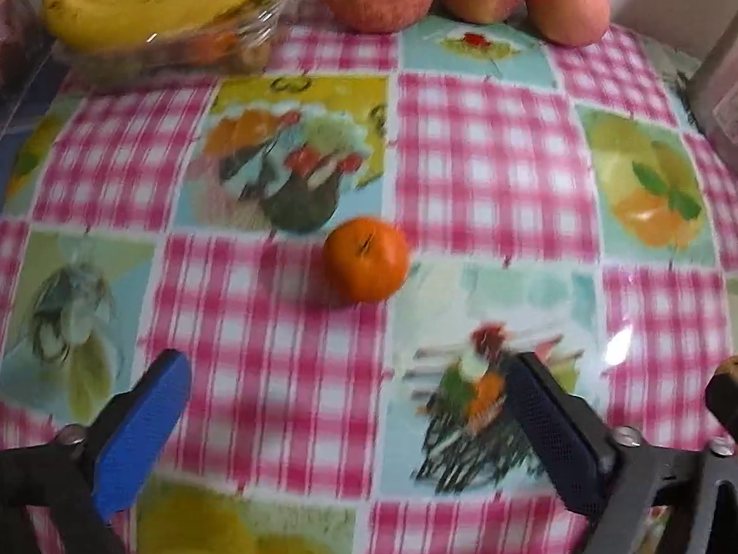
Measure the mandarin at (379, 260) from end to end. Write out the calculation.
True size ~ 3.8 cm
Endpoints: (322, 260), (410, 260)
Size in the image = 410 - 322 = 88 px
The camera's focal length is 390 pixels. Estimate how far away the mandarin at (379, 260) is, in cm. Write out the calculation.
Distance = focal length * true size / size in the image = 390 * 3.8 / 88 = 16.8 cm
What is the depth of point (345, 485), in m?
0.154
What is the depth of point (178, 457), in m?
0.159
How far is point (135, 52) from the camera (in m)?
0.214
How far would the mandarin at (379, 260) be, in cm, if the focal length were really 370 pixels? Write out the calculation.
Distance = focal length * true size / size in the image = 370 * 3.8 / 88 = 16.0 cm
